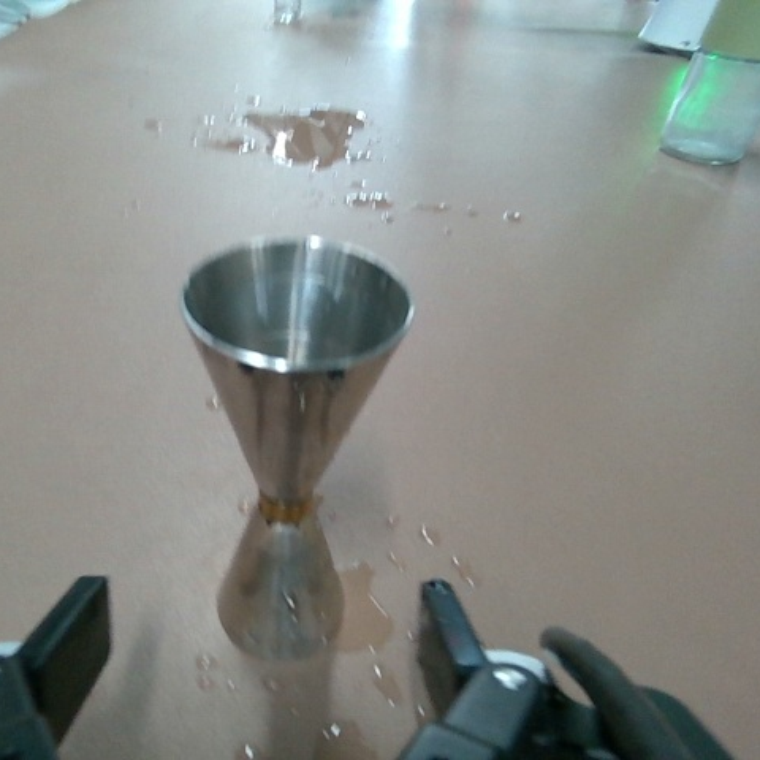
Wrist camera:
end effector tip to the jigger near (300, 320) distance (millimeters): 81
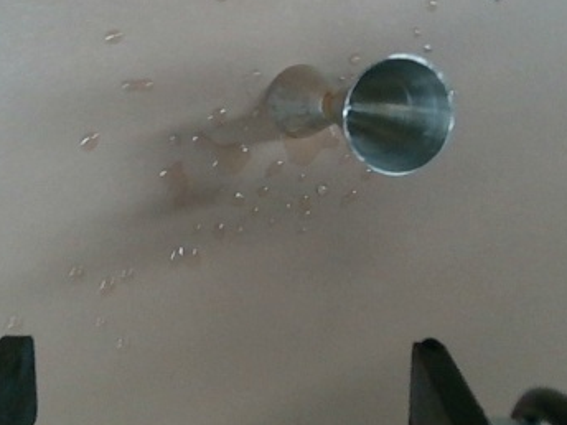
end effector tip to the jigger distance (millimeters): 148
